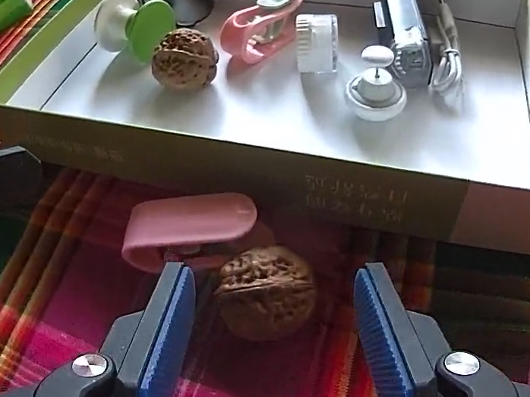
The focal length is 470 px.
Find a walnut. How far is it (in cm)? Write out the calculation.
Position in the image: (266, 287)
Opposite edges: (219, 307), (313, 279)
Size in the image = √((313 − 219)² + (307 − 279)²) = 98 px
Physical size ≈ 2.8 cm
Distance from the camera = focal length × physical size ÷ size in the image = 470 × 2.8 ÷ 98 = 13.4 cm
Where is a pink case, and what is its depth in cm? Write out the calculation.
Position in the image: (199, 232)
Opposite edges: (193, 196), (199, 267)
Size in the image = √((199 − 193)² + (267 − 196)²) = 71 px
Physical size ≈ 2.3 cm
Distance from the camera = focal length × physical size ÷ size in the image = 470 × 2.3 ÷ 71 = 15.2 cm
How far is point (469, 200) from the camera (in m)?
0.130
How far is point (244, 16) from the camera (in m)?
0.225
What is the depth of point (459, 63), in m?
0.201
